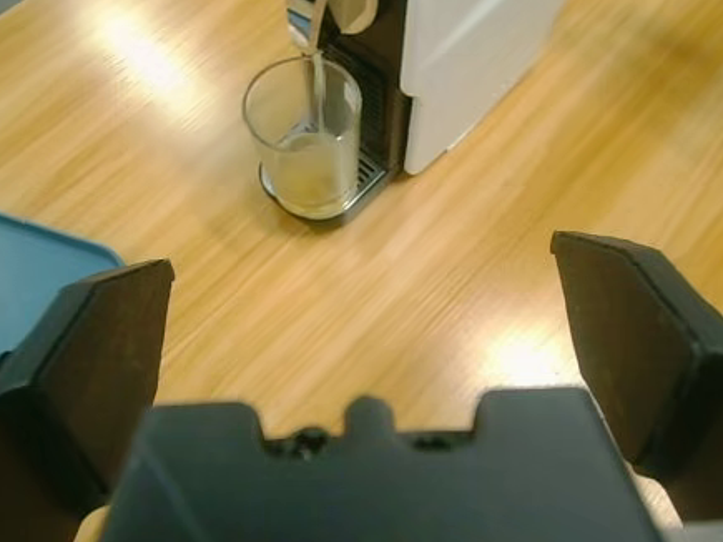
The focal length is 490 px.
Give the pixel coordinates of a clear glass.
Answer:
(308, 135)

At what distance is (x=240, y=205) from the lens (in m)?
0.401

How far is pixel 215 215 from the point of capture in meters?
0.397

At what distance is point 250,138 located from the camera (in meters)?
0.426

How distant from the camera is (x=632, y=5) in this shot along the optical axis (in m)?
0.494

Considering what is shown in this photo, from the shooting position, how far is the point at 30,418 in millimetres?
72

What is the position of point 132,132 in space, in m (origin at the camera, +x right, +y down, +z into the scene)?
(-0.197, -0.119, 0.427)

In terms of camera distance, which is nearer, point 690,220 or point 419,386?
point 419,386

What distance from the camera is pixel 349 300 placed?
37.0 centimetres

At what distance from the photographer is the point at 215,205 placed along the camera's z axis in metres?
0.400

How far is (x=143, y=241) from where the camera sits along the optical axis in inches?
15.18

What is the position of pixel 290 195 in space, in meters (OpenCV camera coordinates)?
(-0.050, -0.053, 0.347)

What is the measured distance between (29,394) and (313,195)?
0.282 m

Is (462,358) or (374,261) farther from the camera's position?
(374,261)

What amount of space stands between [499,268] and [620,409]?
29.8 cm

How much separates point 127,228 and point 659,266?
0.385 meters

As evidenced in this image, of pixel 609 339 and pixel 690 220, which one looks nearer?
pixel 609 339

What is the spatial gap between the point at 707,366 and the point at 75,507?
103 millimetres
